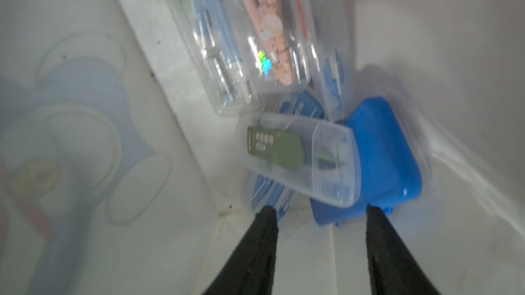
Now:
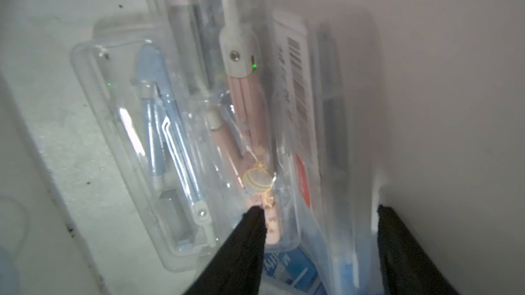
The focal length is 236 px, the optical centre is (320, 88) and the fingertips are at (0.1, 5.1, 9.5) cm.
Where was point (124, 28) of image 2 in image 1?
out of view
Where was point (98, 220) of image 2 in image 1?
[169, 73]
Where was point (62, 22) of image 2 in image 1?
out of view
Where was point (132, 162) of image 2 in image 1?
[186, 26]
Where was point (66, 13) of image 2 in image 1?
out of view
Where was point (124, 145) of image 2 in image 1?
[179, 11]
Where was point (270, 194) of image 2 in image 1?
[281, 36]
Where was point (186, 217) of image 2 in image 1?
[227, 74]
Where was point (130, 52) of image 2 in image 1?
out of view
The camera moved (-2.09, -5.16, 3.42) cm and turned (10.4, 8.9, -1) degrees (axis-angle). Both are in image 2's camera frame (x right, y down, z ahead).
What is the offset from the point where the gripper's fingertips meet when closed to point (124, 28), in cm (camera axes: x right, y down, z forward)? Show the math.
In image 1: out of view, so can't triangulate
Depth ≈ 11.7 cm
Right of the camera ≈ -9.8 cm
Down from the camera ≈ -2.8 cm
From the fingertips = (right, down, depth) − fingertips = (-9.8, -2.8, 11.7) − (0.1, 5.1, 9.5) = (-9.9, -7.9, 2.2) cm
Is that point where the fingertips would close? no
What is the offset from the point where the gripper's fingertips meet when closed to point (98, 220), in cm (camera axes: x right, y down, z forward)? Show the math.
In image 1: (169, 73)
Lens distortion: small, but non-square pixels can throw off triangulation
Depth ≈ 13.7 cm
Right of the camera ≈ -13.0 cm
Down from the camera ≈ 7.2 cm
From the fingertips = (right, down, depth) − fingertips = (-13.0, 7.2, 13.7) − (0.1, 5.1, 9.5) = (-13.1, 2.1, 4.2) cm
Is that point where the fingertips would close? no
